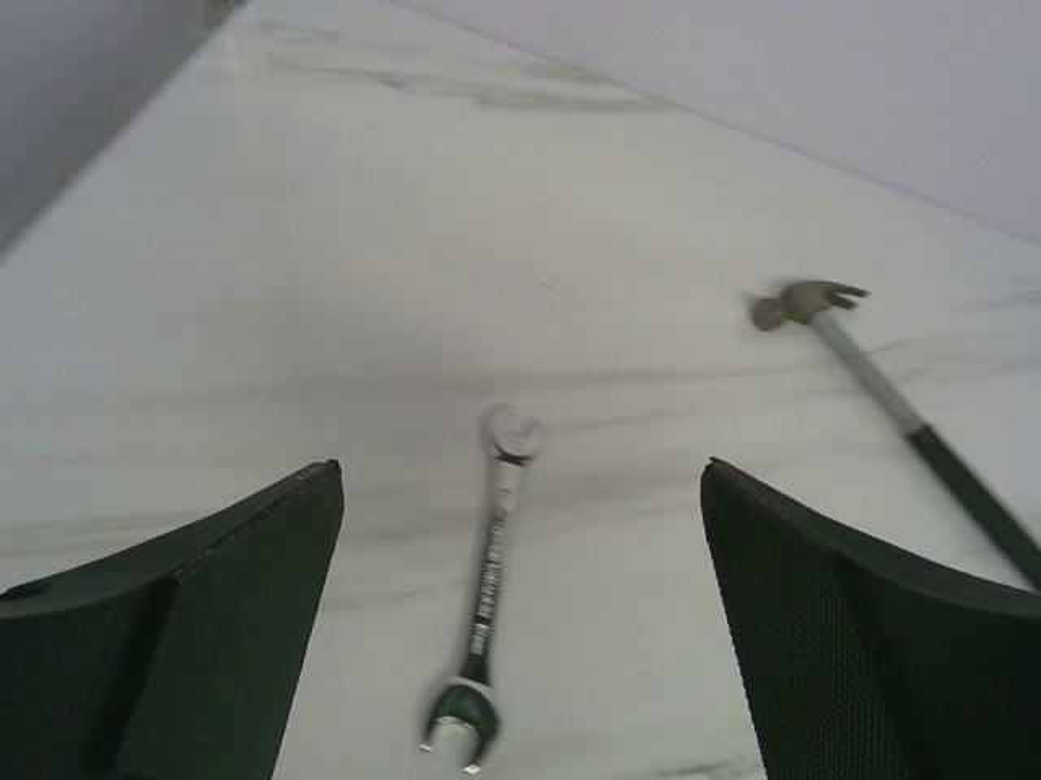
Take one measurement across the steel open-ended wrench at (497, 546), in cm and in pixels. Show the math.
Real span ≈ 14.0 cm
Edge pixels: (462, 726), (523, 420)
Apparent span = √((523 - 462)² + (726 - 420)²) = 312 px
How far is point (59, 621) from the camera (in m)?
0.062
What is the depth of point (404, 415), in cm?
31.1
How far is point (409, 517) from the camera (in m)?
0.287
